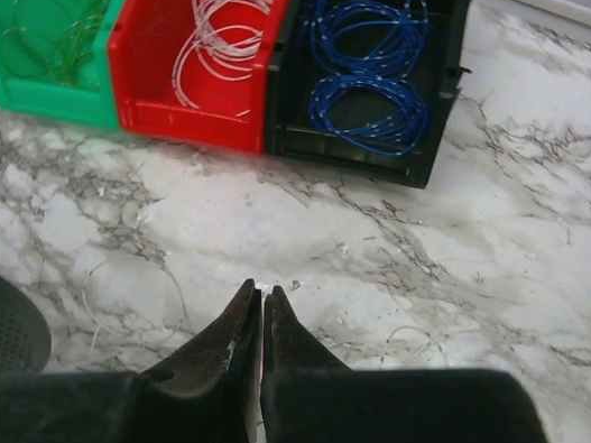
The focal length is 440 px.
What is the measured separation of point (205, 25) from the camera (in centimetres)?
39.2

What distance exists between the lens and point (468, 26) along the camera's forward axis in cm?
37.7

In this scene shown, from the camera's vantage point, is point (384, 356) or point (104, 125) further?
point (104, 125)

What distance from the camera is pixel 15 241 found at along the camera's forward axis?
36.5cm

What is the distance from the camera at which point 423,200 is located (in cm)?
33.5

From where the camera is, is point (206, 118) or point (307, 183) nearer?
point (206, 118)

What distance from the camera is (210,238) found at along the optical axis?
34.6cm

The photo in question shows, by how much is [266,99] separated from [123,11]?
5.05 inches

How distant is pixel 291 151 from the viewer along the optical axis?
323 millimetres

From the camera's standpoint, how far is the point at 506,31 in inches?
14.64

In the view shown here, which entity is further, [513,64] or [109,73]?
[513,64]

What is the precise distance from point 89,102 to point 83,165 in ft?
0.199

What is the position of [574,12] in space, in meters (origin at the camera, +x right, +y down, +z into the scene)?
(0.228, -0.170, 0.369)

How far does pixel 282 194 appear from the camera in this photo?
350mm

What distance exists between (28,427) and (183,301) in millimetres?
313

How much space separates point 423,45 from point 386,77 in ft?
0.127

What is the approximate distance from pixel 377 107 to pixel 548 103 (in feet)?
0.433

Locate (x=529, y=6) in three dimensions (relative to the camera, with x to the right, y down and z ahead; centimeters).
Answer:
(19.6, -18.0, 37.7)

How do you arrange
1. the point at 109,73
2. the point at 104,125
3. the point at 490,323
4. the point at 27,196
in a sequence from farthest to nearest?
the point at 27,196, the point at 104,125, the point at 109,73, the point at 490,323

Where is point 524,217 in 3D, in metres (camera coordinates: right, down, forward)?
(0.166, -0.003, 0.323)

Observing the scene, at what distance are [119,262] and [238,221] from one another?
10.2cm

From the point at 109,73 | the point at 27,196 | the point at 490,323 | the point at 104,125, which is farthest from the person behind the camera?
the point at 27,196

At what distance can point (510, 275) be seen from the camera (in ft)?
1.020
